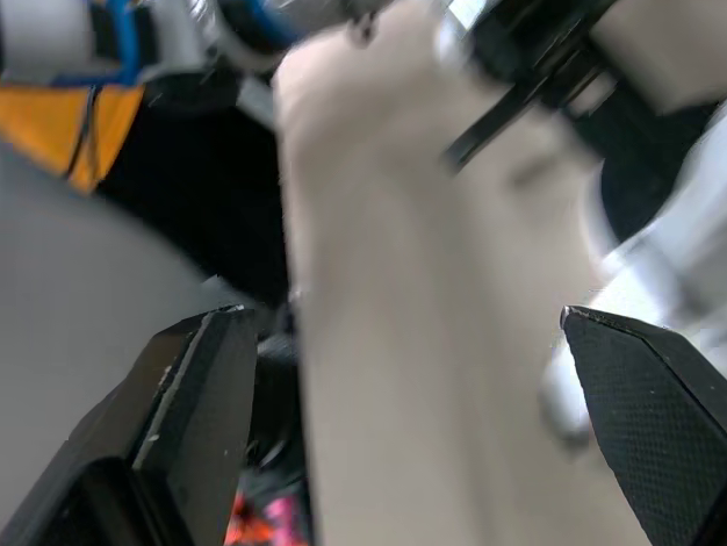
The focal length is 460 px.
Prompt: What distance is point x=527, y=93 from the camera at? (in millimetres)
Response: Its depth is about 179 millimetres.

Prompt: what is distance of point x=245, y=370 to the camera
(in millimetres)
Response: I'd say 90 millimetres.

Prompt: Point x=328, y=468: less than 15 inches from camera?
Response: Yes.

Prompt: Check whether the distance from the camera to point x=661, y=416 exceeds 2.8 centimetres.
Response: Yes.

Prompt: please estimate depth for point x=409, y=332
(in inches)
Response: Roughly 9.0 inches.

